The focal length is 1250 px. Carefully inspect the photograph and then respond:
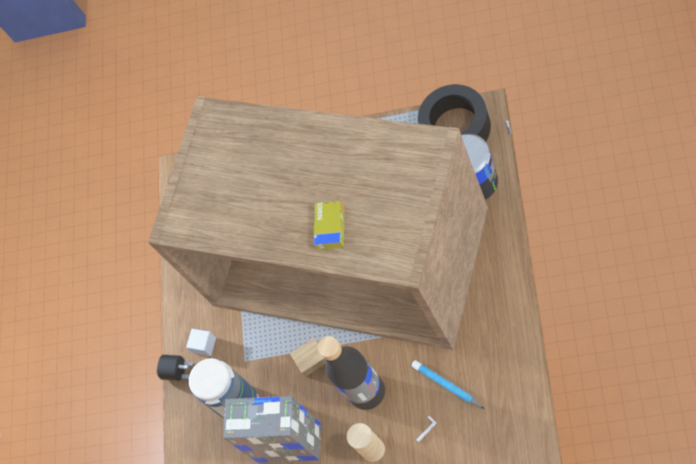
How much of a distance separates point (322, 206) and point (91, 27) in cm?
182.0

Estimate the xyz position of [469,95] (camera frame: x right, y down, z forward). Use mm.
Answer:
(200, -226, 2056)

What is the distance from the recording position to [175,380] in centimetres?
202.3

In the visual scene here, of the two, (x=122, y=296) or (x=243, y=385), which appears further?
(x=122, y=296)

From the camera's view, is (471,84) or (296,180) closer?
(296,180)

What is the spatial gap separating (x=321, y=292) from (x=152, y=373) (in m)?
1.018

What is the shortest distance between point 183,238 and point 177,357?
28.3 cm

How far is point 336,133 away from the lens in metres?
1.820

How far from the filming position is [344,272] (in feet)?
5.674

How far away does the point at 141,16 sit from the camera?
3343 millimetres

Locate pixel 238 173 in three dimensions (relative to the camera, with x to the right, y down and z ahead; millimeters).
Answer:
(-161, -86, 1835)

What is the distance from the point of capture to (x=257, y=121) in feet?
6.110

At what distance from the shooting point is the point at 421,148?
5.823 feet

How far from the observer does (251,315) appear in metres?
2.052

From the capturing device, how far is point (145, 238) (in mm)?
3069

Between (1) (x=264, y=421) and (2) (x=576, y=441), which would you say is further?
(2) (x=576, y=441)

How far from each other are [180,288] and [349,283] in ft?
0.983
